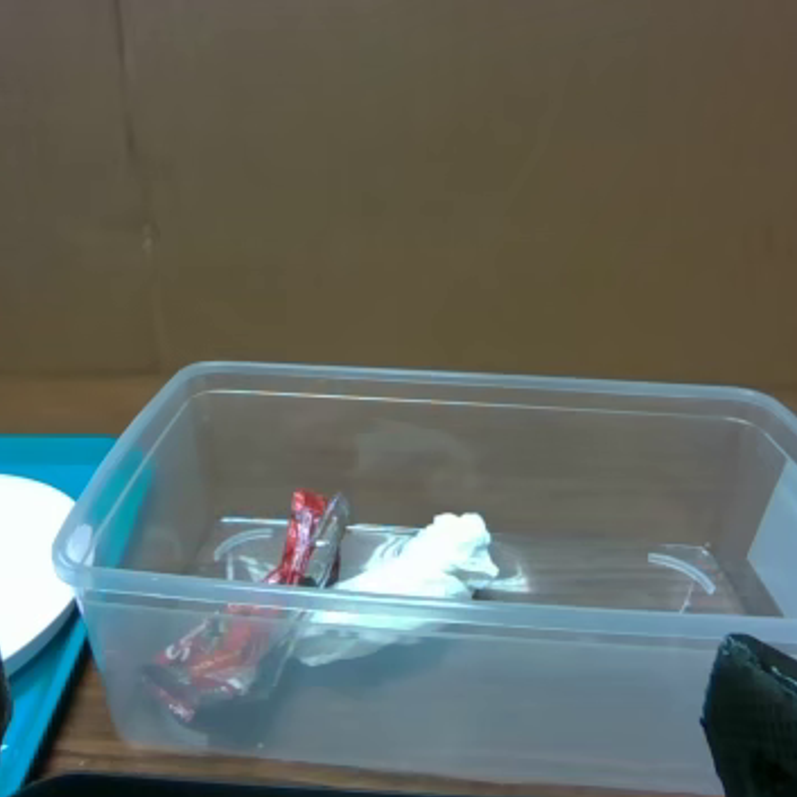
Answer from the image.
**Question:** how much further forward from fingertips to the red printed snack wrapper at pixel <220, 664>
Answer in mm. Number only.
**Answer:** 134

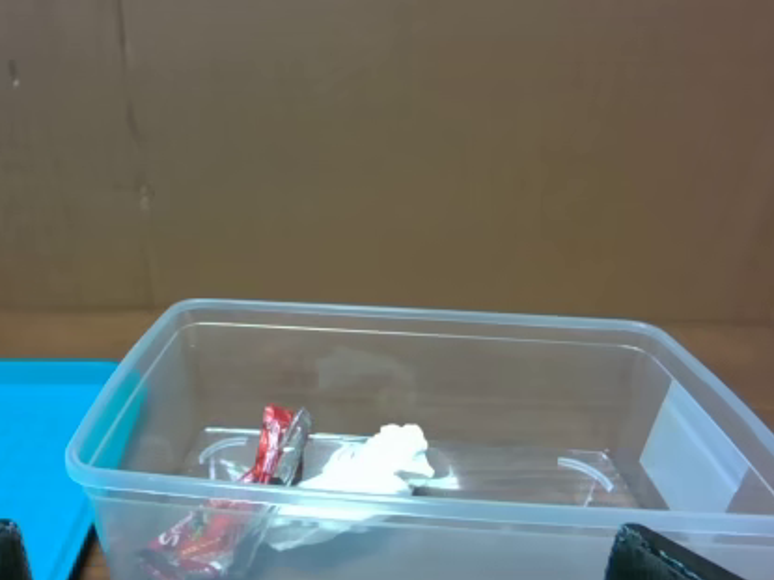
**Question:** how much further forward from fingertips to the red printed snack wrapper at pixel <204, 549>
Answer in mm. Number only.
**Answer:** 133

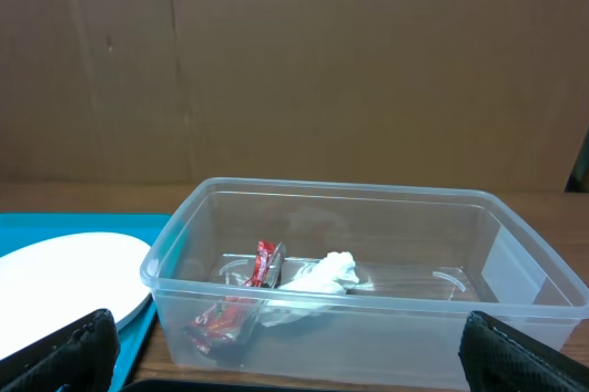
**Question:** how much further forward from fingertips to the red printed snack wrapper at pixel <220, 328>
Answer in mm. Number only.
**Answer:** 133

